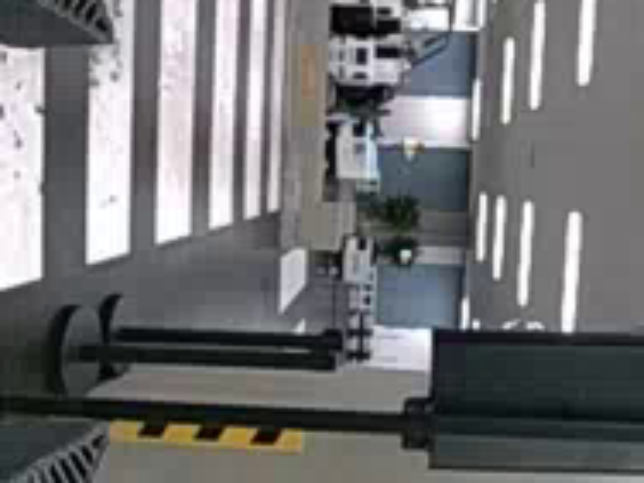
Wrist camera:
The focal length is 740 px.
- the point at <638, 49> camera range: 5.0 metres
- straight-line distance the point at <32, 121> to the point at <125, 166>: 0.7 metres
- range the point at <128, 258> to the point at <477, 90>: 8.2 metres
